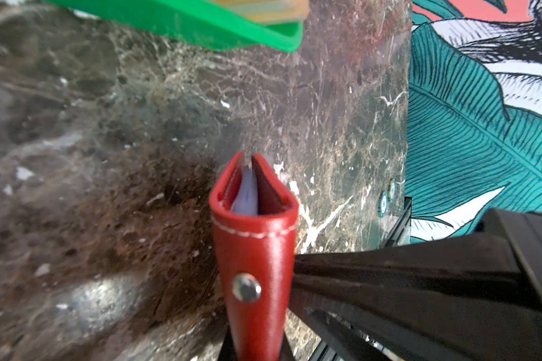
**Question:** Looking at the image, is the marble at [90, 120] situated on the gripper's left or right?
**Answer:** left

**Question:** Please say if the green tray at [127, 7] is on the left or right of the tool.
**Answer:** left

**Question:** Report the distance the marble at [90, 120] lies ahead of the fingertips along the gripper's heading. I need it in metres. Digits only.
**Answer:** 0.021

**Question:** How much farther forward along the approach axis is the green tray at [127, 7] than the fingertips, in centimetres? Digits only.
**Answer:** 2.0

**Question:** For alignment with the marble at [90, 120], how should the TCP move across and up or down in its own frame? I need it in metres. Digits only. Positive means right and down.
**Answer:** [-0.055, -0.072]

